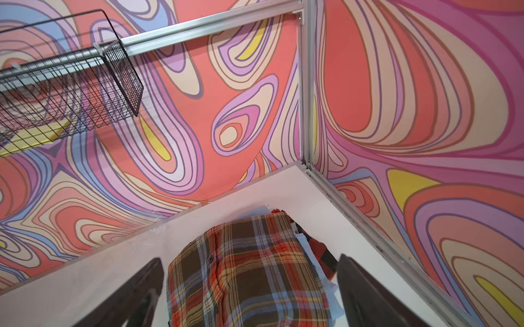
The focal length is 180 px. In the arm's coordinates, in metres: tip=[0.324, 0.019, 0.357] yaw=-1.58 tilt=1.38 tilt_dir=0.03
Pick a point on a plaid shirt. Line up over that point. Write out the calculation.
Plaid shirt: pixel (241, 269)
Spot straight below the gripper: below the image
Error right in the image ≈ -0.064 m
Error up in the image ≈ 0.092 m
Image right, in the arm's axes = (cos(yaw), sin(yaw)) = (cos(-1.58), sin(-1.58)) = (-0.009, -1.000)
Image up, in the arm's axes = (-sin(yaw), cos(yaw)) = (1.000, -0.009)
Move = error right × image right + error up × image up = -0.064 × (-0.009, -1.000) + 0.092 × (1.000, -0.009) = (0.093, 0.063) m
New position = tip + move = (0.324, 0.019) + (0.093, 0.063) = (0.417, 0.082) m
Length of the move = √(0.093² + 0.063²) = 0.112 m
Lined up already (within 0.02 m)? 0.112 ≥ 0.02, so no
